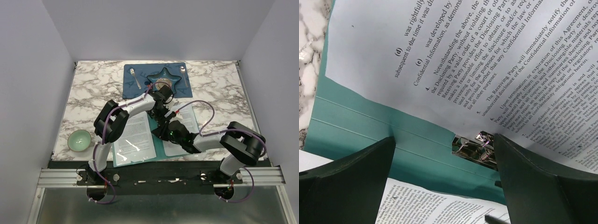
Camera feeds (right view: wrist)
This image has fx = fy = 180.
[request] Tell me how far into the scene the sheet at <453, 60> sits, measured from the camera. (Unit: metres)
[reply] 0.117 metres
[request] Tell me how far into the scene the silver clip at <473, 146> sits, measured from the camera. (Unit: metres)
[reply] 0.160 metres
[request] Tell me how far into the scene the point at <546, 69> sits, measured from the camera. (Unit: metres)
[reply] 0.124 metres
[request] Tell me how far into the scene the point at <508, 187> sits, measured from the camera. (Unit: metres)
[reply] 0.111 metres
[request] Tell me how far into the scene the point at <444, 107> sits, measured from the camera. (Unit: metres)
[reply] 0.136 metres
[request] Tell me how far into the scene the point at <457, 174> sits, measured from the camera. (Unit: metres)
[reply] 0.181 metres
